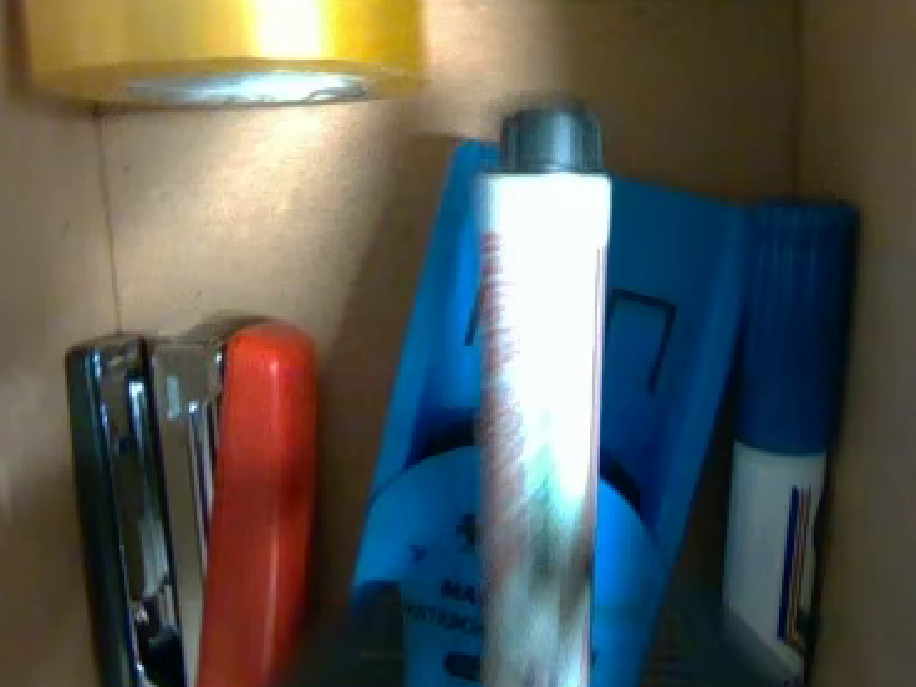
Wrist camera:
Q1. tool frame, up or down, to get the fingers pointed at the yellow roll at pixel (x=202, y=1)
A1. You'd move up.

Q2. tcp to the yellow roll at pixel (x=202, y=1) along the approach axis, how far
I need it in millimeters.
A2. About 36 millimeters along the axis.

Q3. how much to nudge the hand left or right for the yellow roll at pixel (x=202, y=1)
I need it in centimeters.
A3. From here, 3.9 centimeters left.

